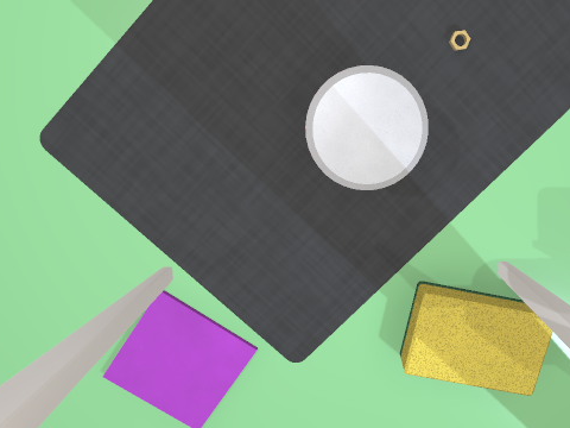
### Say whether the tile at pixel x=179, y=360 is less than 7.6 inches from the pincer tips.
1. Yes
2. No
2. No

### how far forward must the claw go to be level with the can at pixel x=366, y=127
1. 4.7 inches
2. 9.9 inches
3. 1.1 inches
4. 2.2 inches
1. 4.7 inches

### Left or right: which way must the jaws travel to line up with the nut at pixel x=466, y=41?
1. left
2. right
2. right

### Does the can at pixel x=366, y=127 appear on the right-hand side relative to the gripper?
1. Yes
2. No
1. Yes

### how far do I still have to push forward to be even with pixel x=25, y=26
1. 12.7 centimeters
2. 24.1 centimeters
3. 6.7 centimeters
2. 24.1 centimeters

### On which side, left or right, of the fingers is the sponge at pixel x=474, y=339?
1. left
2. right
2. right

